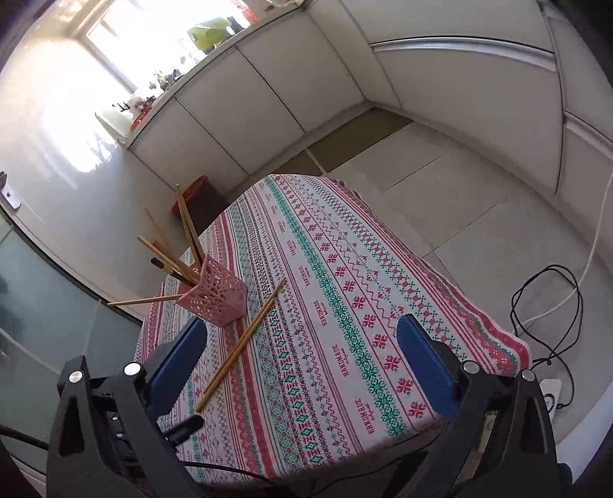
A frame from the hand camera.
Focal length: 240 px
Prompt: Depth estimate for point (245, 262), please. (in centimetres) Answer in JSON.
Response: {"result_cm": 47}

Prompt: I'd like to know which is nearer the camera: point (428, 416) or point (367, 279). Answer in JSON.
Response: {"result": "point (428, 416)"}

Prompt: Measure point (367, 279) to point (276, 359), straight line. (in centimetres) Answer in JSON.
Response: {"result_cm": 16}

Prompt: Can you tell me whether point (452, 200) or point (110, 232) is closer to the camera? Answer in JSON.
Response: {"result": "point (452, 200)"}

Prompt: Pick the nearer of point (269, 74) and point (276, 359). Answer in JSON.
Response: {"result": "point (276, 359)"}

Prompt: Based on this photo, what's the distance between point (245, 262) and point (428, 416)? (in centimetres) Answer in JSON.
Response: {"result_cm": 41}

